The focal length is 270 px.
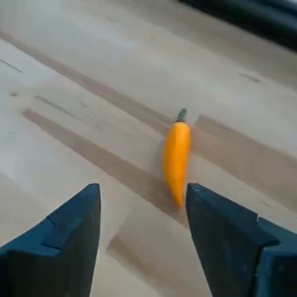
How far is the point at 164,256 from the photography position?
169 millimetres

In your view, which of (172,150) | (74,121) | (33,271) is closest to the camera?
(33,271)

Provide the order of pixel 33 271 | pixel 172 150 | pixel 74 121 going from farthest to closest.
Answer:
pixel 74 121, pixel 172 150, pixel 33 271

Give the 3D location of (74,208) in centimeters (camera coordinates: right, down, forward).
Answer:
(-2.2, 1.8, 7.7)

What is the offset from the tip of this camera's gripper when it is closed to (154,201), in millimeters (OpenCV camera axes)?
(3, 16, 68)

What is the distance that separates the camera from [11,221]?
0.181m

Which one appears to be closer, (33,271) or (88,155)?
(33,271)

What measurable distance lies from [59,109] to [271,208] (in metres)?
0.161

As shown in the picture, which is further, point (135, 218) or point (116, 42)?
point (116, 42)

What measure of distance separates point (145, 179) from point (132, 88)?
6.8 centimetres

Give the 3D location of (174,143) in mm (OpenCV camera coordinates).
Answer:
(16, -3, 174)

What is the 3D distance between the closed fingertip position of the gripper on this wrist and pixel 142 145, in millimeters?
80

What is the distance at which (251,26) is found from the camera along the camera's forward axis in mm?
198

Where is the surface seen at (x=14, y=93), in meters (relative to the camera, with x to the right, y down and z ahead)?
(-0.107, -0.044, 0.204)

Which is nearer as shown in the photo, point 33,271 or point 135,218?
point 33,271

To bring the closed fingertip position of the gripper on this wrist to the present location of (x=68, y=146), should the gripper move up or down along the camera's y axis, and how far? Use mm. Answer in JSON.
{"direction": "up", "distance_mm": 20}

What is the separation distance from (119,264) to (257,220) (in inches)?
4.66

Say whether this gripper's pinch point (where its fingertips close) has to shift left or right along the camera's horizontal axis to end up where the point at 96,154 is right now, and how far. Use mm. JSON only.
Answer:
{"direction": "left", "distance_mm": 38}

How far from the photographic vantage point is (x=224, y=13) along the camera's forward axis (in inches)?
7.91

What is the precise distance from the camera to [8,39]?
0.710ft

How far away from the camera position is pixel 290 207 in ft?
0.559

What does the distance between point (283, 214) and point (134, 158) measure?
0.323 feet

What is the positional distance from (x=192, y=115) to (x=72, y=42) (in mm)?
113

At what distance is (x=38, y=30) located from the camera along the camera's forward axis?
0.708ft

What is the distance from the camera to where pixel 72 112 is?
196mm

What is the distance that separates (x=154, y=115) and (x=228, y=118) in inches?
2.00

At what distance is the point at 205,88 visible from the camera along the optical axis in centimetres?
19.2
